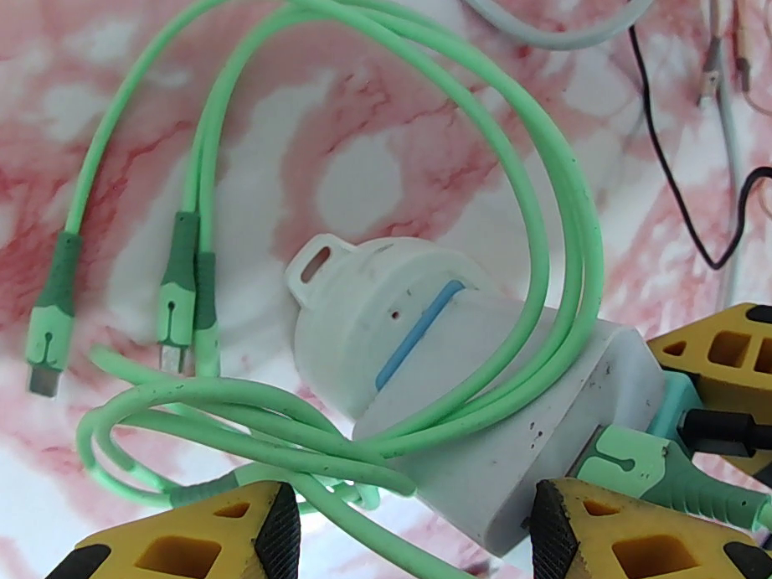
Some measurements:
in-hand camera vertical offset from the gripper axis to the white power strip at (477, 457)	Up 3 mm.
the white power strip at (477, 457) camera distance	94 mm.
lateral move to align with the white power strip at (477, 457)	Right 17 mm.
